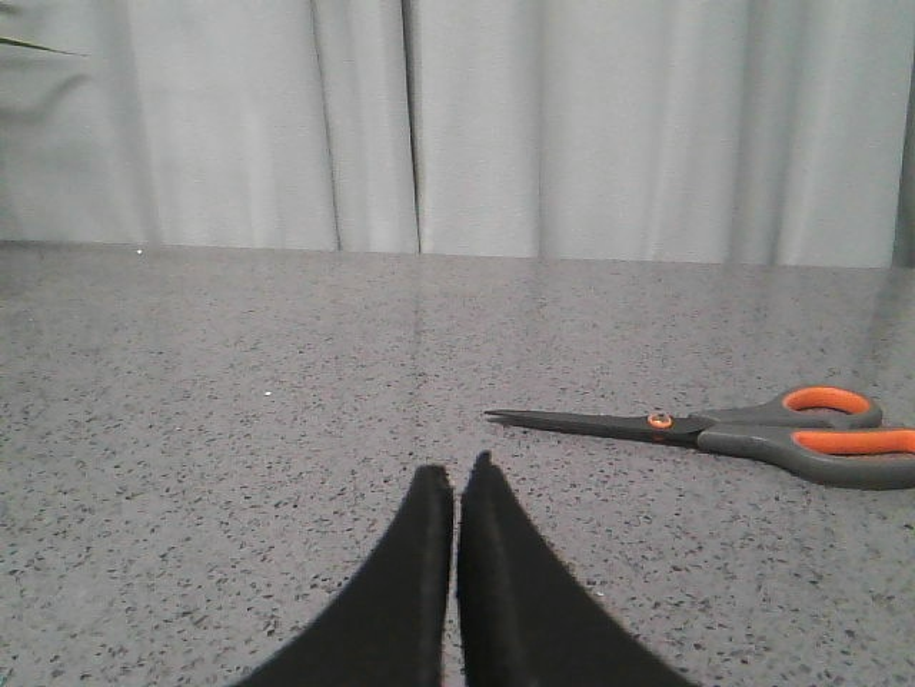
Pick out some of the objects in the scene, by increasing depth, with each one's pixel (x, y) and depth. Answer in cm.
- black and orange scissors: [835, 435]; 31.4 cm
- white curtain: [708, 130]; 55.5 cm

